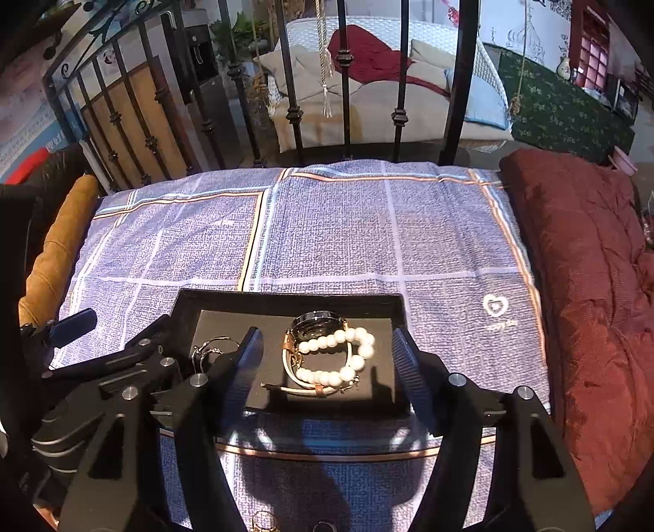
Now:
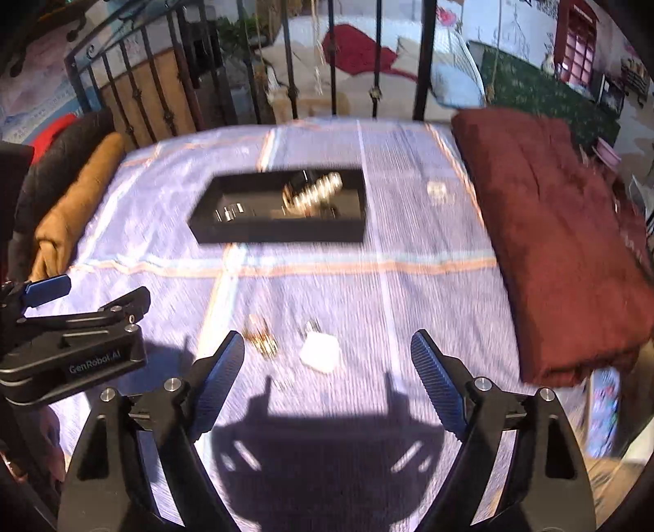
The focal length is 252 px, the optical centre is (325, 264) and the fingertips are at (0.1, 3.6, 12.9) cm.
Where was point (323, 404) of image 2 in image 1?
out of view
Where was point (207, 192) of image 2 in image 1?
[182, 305]
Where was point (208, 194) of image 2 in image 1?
[183, 306]
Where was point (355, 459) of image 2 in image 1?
out of view
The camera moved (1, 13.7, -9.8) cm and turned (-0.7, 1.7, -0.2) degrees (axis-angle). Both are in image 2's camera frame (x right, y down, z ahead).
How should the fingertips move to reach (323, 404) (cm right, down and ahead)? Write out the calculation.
In image 1: out of view, so can't triangulate
Depth by eye ≈ 16.4 cm
Right of the camera ≈ -0.1 cm
Down from the camera ≈ 10.3 cm
Offset = (right, down, depth) - fingertips = (-0.1, 10.3, 16.4) - (0.1, 3.6, 12.9) = (-0.2, 6.7, 3.5) cm
Between the fingers? no
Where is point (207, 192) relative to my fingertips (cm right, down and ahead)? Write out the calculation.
In image 1: (182, 305)
Lens distortion: too large to triangulate
Depth by eye ≈ 28.6 cm
Right of the camera ≈ -15.0 cm
Down from the camera ≈ -9.1 cm
Offset = (right, down, depth) - fingertips = (-15.0, -9.1, 28.6) - (0.1, 3.6, 12.9) = (-15.1, -12.7, 15.7) cm
Between the fingers? no
